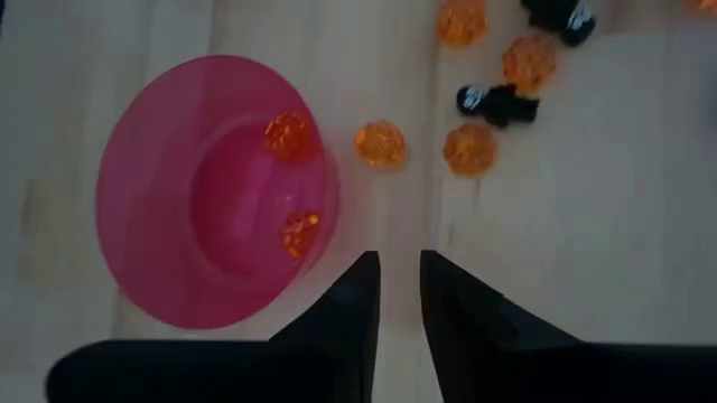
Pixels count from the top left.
Of the surface at (333, 292) and the surface at (589, 163), which one is farther from the camera? the surface at (589, 163)
Can you tell me which is farther away, the surface at (168, 124) or the surface at (604, 147)? the surface at (168, 124)
Tell me the distance from the viewpoint to the surface at (54, 288). around 0.231 m
